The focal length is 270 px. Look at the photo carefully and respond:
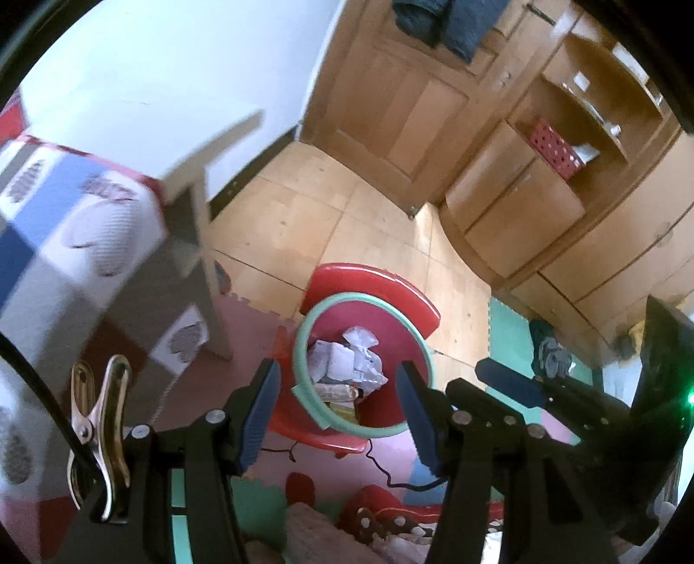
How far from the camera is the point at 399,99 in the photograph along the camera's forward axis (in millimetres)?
996

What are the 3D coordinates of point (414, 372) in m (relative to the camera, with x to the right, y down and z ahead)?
(0.033, 0.032, 0.105)

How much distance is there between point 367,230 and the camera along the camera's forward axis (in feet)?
4.142

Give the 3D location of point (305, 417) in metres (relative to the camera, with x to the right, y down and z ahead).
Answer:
(-0.067, 0.269, 0.548)

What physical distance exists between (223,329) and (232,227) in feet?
2.002

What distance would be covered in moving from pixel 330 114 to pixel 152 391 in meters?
1.556

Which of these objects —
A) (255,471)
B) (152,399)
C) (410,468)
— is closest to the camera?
(152,399)

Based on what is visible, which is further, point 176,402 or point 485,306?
point 485,306

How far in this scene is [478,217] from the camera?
3.912ft

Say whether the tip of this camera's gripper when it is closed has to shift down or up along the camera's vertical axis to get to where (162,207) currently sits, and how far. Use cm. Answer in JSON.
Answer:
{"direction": "up", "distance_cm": 9.4}

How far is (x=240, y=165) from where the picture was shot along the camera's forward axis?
3.336ft

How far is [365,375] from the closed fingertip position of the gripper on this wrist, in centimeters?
39.7

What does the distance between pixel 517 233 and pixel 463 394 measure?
1.283 metres

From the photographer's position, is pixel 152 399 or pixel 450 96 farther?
pixel 450 96

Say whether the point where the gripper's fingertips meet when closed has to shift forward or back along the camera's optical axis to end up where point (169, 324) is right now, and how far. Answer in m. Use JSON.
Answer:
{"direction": "forward", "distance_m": 0.065}

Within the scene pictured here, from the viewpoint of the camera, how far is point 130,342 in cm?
14.8

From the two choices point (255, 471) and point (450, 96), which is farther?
point (450, 96)

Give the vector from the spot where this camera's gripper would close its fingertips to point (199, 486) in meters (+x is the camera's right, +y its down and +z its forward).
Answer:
(-0.034, 0.013, -0.083)

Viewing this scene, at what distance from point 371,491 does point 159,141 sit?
0.860 m

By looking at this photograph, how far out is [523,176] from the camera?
0.879 meters

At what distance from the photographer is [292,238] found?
110.1 cm

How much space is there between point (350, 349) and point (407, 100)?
3.863 feet

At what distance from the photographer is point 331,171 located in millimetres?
1406

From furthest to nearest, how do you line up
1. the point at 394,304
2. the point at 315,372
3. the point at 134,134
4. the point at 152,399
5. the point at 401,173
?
the point at 401,173 → the point at 394,304 → the point at 315,372 → the point at 152,399 → the point at 134,134

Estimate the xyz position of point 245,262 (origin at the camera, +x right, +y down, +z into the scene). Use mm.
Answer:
(-347, -130, 980)

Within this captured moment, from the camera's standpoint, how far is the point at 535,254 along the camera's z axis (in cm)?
105.4

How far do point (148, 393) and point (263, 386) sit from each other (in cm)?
18.2
